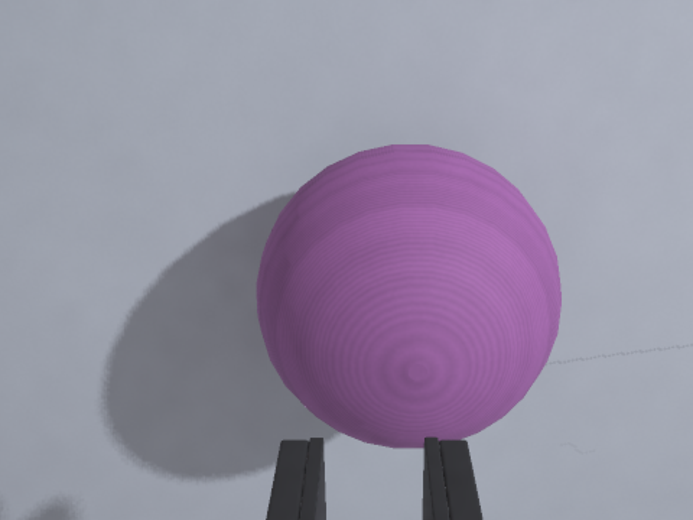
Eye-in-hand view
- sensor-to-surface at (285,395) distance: 18.1 cm.
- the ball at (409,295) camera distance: 11.0 cm.
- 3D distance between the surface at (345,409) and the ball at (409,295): 2.4 cm.
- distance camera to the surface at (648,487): 19.0 cm.
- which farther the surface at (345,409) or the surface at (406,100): The surface at (406,100).
